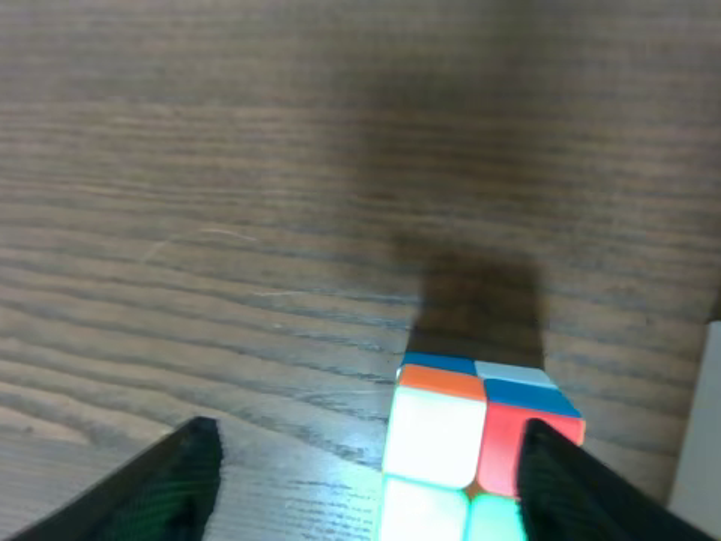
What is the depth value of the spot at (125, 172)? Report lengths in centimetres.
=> 19.8 centimetres
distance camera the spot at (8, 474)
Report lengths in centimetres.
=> 21.1 centimetres
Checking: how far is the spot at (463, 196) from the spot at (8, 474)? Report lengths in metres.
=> 0.226 metres
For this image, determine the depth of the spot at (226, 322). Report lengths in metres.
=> 0.192 metres
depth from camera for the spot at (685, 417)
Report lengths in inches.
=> 6.5 inches
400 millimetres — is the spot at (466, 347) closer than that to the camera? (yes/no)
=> Yes
